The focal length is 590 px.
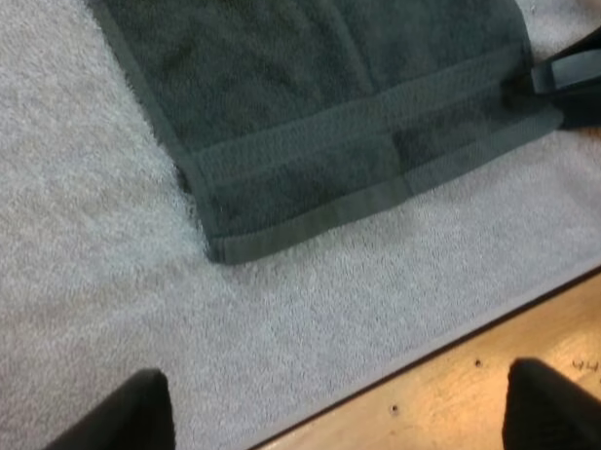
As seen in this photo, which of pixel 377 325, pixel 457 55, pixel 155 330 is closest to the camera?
pixel 155 330

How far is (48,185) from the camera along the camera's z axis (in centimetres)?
30.1

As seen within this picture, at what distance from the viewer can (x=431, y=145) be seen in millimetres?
389

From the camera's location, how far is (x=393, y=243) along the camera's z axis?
37.0cm

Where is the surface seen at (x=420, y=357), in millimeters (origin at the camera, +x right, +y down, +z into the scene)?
(74, 82, 363)

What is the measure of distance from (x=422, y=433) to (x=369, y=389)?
4.3 cm

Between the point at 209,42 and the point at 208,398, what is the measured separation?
199mm

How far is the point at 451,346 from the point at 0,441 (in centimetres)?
25.3

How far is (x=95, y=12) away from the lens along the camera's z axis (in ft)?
1.068

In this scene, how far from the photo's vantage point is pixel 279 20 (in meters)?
0.365

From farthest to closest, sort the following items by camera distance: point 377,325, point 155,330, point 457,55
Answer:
1. point 457,55
2. point 377,325
3. point 155,330

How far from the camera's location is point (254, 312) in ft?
1.079

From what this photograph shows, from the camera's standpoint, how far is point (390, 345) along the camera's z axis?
35.7cm

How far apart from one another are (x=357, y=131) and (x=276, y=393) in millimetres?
164

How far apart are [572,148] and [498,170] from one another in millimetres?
73

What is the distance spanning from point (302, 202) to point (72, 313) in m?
0.135

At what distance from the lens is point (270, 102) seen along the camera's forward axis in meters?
0.352

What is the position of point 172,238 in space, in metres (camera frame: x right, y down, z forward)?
(-0.068, 0.007, 0.319)

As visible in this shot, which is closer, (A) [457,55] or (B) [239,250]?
(B) [239,250]

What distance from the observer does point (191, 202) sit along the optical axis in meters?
0.327

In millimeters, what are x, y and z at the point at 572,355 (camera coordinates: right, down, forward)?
(187, 90, 405)

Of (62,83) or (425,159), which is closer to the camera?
(62,83)
